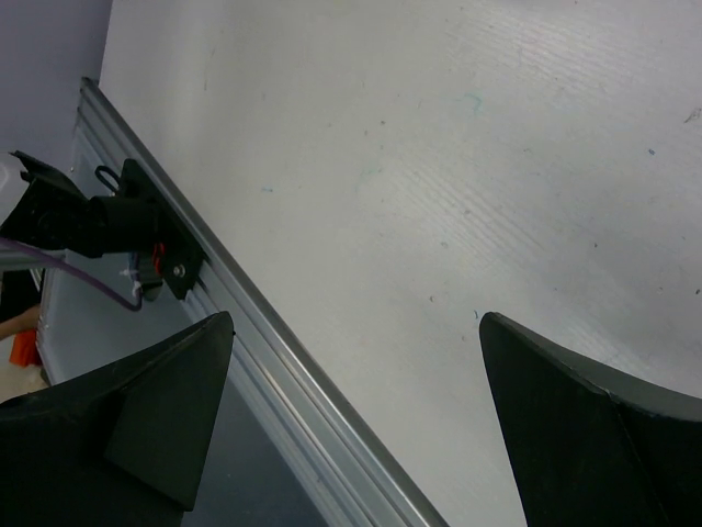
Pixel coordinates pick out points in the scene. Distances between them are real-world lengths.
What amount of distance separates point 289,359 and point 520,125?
0.26 metres

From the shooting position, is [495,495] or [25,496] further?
[495,495]

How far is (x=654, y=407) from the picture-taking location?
0.07m

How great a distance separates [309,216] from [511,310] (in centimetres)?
17.4

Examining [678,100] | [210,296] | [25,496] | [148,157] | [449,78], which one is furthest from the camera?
[148,157]

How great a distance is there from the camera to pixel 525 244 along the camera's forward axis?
0.24 m

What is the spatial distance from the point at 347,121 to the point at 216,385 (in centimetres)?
23.2

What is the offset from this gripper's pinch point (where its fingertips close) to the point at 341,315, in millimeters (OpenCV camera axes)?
(-12, 17, 181)

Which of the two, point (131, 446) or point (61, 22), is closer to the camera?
point (131, 446)

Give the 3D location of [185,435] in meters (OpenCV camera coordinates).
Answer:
(-0.045, 0.042, 0.110)

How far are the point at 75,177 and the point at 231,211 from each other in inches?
16.69

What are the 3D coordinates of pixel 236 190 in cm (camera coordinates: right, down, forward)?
(-11.6, -7.5, 40.7)

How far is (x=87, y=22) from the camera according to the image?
57.8 centimetres

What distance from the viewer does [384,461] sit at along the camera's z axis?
314mm

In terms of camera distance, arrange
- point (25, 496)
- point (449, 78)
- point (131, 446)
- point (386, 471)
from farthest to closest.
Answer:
1. point (386, 471)
2. point (449, 78)
3. point (131, 446)
4. point (25, 496)

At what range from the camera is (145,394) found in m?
0.09

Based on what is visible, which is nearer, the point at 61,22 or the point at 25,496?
the point at 25,496

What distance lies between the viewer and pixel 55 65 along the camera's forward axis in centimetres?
58.7

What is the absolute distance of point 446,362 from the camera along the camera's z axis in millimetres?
274

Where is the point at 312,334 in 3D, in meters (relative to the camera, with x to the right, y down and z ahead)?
(-0.039, 0.052, 0.354)

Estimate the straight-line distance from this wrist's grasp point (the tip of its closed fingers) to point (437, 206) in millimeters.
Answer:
142

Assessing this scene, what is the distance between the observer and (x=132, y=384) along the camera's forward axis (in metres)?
0.09

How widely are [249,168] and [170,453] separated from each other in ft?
1.06

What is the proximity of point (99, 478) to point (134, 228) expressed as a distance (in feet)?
1.41

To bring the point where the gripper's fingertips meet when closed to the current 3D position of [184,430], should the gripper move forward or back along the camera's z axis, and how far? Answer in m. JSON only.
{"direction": "back", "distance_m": 0.040}

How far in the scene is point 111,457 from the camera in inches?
3.04

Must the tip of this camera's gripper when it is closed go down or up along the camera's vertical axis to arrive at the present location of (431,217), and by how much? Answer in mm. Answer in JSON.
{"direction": "up", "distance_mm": 51}
